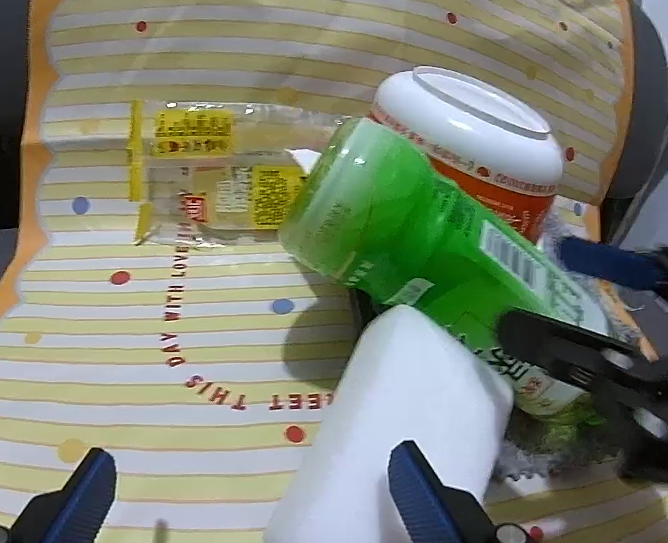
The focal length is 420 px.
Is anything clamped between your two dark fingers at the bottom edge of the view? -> No, the fingers are spread apart with open space beside the left one, so nothing is clamped between them.
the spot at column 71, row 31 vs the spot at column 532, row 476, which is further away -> the spot at column 71, row 31
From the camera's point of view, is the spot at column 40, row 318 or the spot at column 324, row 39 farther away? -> the spot at column 324, row 39
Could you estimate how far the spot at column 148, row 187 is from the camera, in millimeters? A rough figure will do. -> about 283 mm
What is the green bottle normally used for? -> Holding a drink
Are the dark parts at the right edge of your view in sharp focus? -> No, the dark parts at the right edge look blurry.
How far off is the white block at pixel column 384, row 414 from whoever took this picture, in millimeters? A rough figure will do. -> about 140 mm
